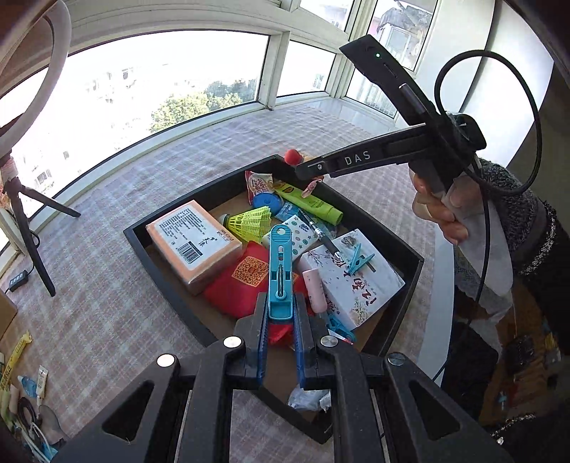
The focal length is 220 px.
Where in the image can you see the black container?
(171, 285)

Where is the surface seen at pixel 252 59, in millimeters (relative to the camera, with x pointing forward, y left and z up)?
(549, 100, 621)

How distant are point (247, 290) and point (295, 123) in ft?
2.13

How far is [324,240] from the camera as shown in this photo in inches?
12.01

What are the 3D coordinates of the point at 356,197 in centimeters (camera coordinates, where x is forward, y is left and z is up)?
(46.8, -17.0, 10.0)

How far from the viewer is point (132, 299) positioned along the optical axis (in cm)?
23.6

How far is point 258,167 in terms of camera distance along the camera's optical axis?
15.65 inches

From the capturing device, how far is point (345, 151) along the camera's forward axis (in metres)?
0.14

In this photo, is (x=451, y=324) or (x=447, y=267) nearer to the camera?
(x=451, y=324)

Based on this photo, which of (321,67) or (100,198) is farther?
(321,67)

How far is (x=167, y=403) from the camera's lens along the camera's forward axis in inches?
1.79

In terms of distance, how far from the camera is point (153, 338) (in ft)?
0.70

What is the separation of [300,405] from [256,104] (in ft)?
2.87

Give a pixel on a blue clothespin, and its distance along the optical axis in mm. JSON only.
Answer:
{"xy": [280, 270], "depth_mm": 114}

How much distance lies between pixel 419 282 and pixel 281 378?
0.30 metres

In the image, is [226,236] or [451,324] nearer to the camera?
[226,236]

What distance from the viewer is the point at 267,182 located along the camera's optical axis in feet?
1.31

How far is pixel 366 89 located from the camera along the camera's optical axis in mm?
1079

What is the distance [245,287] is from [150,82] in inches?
20.32
